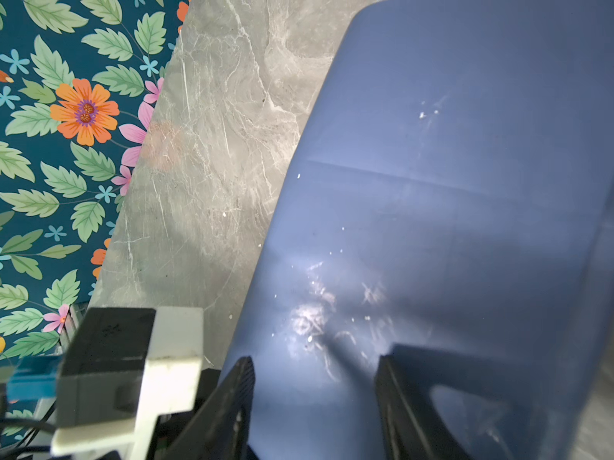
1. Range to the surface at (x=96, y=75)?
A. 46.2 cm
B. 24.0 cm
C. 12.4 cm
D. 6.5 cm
A.
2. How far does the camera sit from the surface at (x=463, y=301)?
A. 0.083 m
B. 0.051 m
A.
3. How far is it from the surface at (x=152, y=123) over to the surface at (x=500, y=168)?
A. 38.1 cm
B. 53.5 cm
B.
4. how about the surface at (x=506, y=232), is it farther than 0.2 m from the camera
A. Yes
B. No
B.
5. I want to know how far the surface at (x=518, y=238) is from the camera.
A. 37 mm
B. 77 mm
B.
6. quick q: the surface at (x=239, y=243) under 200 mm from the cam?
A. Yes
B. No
B.
